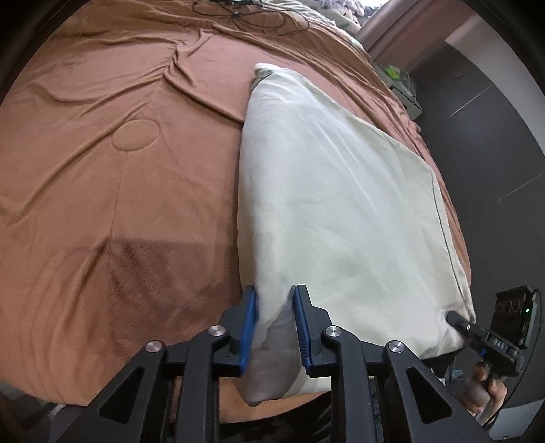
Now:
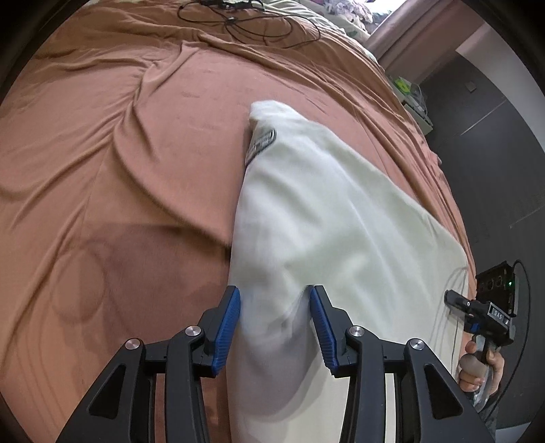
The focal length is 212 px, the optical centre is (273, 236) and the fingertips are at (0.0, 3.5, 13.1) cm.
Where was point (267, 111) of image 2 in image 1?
[265, 68]
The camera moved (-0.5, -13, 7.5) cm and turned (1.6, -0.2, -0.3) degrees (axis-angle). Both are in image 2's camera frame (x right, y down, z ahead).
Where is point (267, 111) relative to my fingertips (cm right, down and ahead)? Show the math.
In image 1: (265, 68)
Lens distortion: too large to triangulate
Estimated depth ≈ 18.4 cm
Right of the camera ≈ -0.6 cm
Down from the camera ≈ -12.4 cm
From the fingertips = (right, down, depth) − fingertips = (-0.6, -12.4, 18.4) − (0.0, 3.5, 13.1) = (-0.6, -15.9, 5.3) cm
Between the fingers? no
